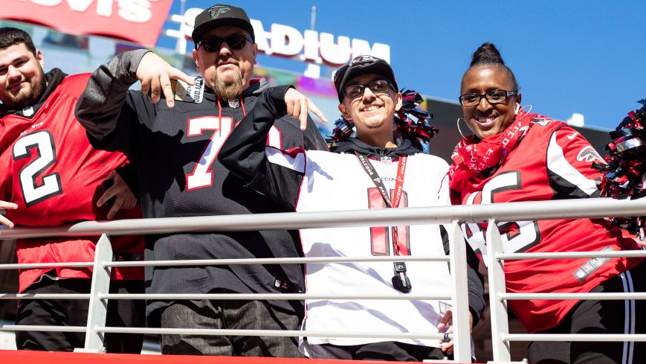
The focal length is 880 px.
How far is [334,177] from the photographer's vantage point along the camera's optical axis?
374 centimetres

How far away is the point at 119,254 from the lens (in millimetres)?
4132

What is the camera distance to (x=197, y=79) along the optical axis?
3892 millimetres

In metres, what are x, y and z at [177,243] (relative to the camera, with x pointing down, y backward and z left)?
(0.25, -3.64, 0.60)

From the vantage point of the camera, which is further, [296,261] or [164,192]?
[164,192]

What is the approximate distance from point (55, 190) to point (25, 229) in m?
0.22

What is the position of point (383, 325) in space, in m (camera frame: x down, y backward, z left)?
(0.55, -3.39, -0.23)

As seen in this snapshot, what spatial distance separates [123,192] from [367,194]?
1117mm

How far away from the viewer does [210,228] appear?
3.47 meters

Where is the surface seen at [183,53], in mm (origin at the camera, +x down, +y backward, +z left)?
(-3085, -21075, 3352)

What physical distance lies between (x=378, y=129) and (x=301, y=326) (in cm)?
91

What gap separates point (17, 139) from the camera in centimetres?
424

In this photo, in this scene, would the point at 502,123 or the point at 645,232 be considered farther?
the point at 502,123

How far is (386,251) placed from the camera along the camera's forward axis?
3526 millimetres

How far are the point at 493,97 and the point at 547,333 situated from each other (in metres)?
1.02

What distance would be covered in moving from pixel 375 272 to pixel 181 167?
36.8 inches

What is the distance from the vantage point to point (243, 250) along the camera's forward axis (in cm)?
359

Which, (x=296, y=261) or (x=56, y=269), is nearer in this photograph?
(x=296, y=261)

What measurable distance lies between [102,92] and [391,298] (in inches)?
57.9

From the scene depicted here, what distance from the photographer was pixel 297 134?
154 inches

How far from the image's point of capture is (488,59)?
3.92m
